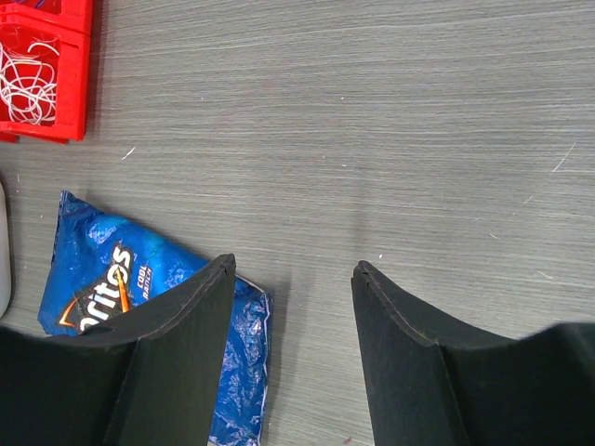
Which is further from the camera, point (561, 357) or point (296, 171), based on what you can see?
point (296, 171)

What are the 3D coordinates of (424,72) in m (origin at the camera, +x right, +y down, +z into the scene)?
(0.111, -0.132, 0.319)

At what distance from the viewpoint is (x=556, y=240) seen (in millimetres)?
286

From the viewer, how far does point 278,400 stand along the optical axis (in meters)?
0.36

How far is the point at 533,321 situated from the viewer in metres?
0.29

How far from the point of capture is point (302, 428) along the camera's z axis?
352 mm

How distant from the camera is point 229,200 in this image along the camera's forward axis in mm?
379

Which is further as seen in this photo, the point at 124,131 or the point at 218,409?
the point at 124,131

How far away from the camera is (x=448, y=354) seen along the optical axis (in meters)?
0.06

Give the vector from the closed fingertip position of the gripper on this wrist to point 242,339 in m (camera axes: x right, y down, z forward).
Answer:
(-0.049, 0.088, 0.180)

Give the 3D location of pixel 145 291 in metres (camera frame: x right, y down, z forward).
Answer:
(-0.162, 0.072, 0.383)

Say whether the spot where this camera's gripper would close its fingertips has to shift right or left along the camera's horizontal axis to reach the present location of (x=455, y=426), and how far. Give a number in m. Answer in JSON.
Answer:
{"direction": "right", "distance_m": 0.029}

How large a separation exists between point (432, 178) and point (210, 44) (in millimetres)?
271

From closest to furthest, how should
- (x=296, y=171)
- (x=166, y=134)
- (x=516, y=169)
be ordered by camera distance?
(x=516, y=169) → (x=296, y=171) → (x=166, y=134)

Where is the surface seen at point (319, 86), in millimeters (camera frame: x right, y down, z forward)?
(20, -130, 349)

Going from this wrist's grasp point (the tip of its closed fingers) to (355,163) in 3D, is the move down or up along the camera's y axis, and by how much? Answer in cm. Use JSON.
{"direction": "up", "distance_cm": 7.2}

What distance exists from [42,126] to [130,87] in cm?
10.3

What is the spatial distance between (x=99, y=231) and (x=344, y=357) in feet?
0.97

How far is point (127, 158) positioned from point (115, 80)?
0.10 meters

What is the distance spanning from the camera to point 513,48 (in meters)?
0.30

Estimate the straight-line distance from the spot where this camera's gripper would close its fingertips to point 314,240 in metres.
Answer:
0.20

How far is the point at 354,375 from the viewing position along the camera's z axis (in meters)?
0.34

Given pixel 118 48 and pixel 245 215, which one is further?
pixel 118 48

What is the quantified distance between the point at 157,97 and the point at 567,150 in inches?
15.80

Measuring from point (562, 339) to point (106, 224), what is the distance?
0.44m

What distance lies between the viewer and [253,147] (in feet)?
1.22

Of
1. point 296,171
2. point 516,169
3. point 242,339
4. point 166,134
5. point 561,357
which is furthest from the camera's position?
point 166,134
